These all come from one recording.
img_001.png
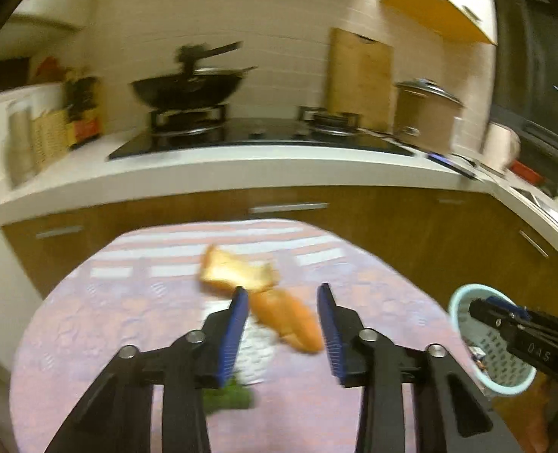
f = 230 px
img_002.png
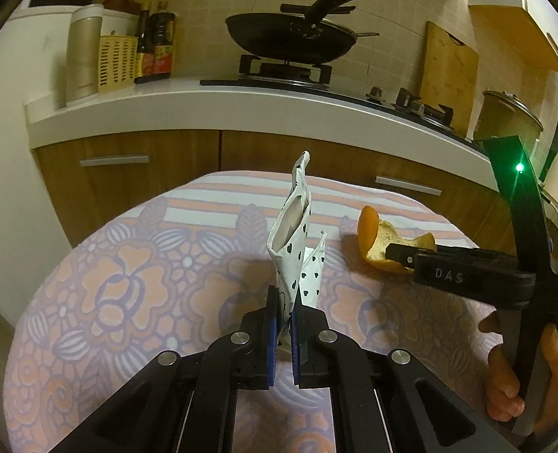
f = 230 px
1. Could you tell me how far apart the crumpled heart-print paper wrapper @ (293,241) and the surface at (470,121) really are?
Approximately 1.143 meters.
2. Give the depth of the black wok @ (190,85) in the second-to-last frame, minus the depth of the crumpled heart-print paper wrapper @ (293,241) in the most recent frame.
0.310 meters.
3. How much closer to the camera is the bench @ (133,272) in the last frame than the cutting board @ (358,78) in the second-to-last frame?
0.642 meters.
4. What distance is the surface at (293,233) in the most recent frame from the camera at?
Approximately 0.097 meters.
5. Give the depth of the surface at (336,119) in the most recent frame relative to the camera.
Approximately 0.267 meters.
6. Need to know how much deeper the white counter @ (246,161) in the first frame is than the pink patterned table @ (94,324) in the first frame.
Approximately 0.160 meters.
